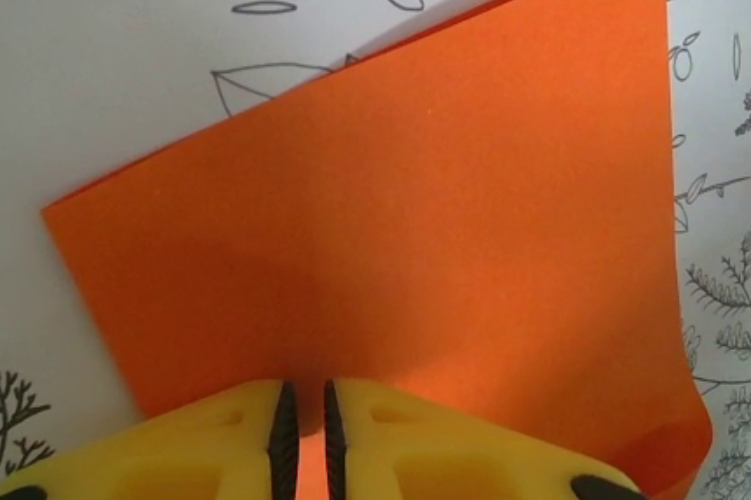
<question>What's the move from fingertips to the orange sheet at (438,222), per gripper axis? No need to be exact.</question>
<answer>Right: 19 mm; up: 21 mm; forward: 14 mm.</answer>
